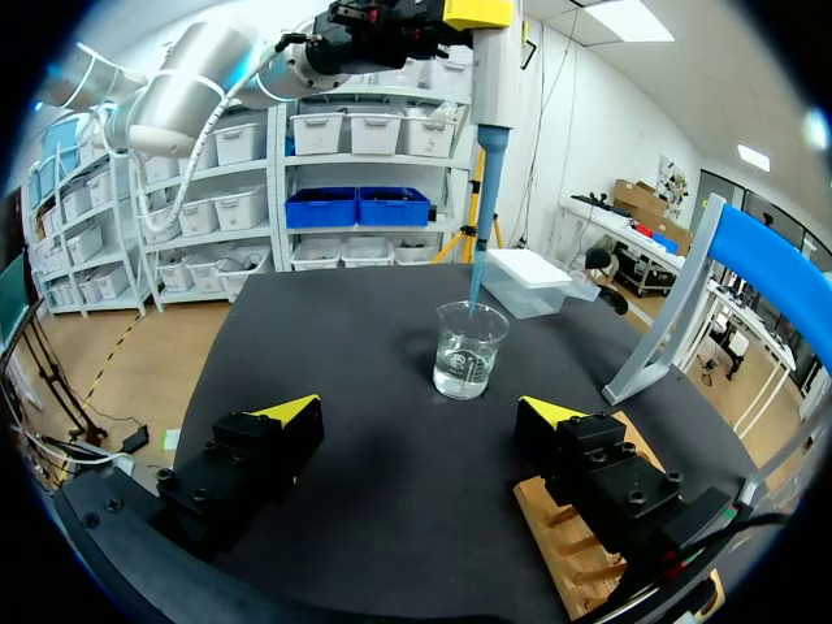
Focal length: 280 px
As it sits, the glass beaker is 8.0cm tall.
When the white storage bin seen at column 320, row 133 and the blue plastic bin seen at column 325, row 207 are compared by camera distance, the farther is the blue plastic bin.
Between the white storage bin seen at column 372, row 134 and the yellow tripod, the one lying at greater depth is the yellow tripod.
